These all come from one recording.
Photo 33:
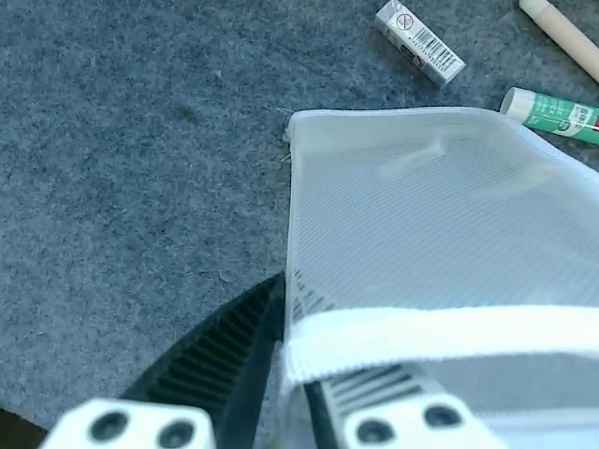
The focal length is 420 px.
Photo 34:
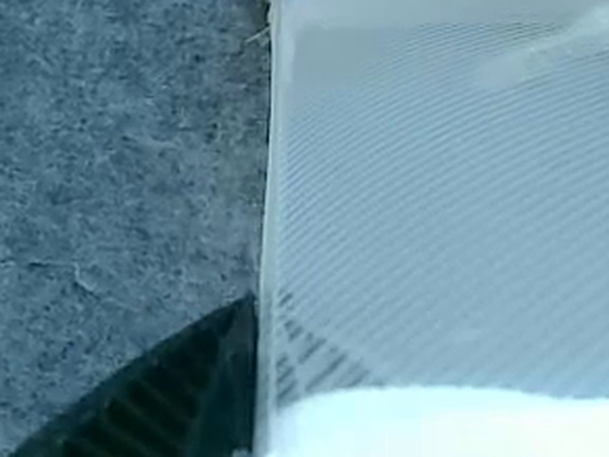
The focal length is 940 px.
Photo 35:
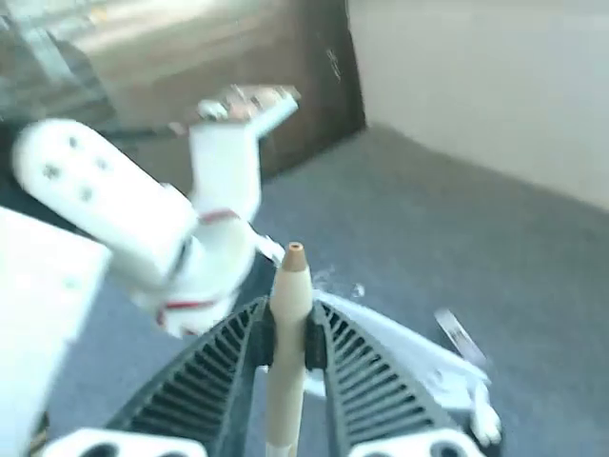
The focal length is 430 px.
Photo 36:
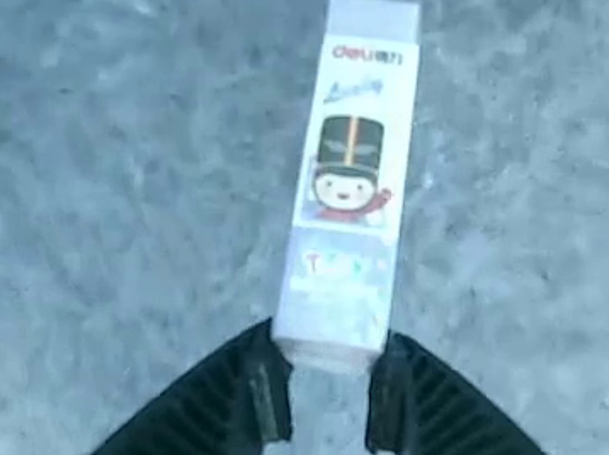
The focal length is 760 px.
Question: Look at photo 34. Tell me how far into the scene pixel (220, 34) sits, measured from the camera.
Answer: That's 0.261 m.

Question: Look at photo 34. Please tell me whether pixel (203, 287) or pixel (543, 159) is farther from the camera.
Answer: I think pixel (203, 287).

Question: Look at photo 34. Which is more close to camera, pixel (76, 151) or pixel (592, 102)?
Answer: Pixel (592, 102), it seems.

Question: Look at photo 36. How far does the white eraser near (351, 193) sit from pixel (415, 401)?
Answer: approx 0.033 m

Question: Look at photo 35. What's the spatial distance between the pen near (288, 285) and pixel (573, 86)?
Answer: Looks like 0.479 m.

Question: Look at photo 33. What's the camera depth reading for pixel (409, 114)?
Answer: It's 0.250 m away.

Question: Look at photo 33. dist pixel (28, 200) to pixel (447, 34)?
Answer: It's about 0.285 m.

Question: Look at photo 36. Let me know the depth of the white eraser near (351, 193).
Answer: The depth is 0.118 m.

